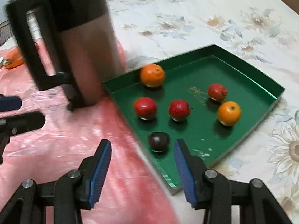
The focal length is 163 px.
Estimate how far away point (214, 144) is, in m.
0.21
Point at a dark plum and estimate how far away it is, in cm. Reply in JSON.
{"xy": [159, 140], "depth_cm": 20.3}
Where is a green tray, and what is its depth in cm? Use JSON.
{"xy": [276, 92], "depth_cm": 25.6}
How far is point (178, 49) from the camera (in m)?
0.41
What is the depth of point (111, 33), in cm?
26.8
